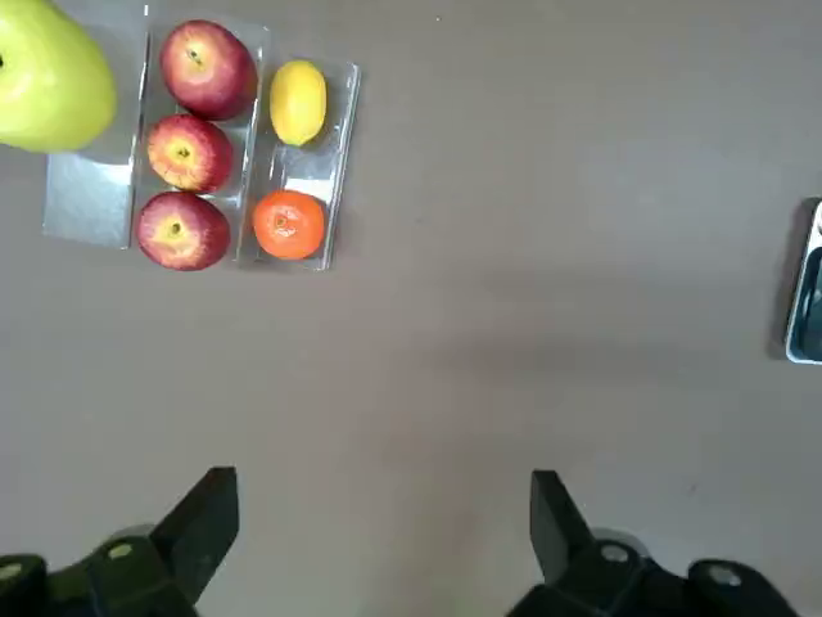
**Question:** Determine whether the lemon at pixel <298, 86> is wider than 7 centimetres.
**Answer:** no

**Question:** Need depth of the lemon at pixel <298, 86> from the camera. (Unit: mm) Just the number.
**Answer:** 492

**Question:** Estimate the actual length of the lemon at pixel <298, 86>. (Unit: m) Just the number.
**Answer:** 0.081

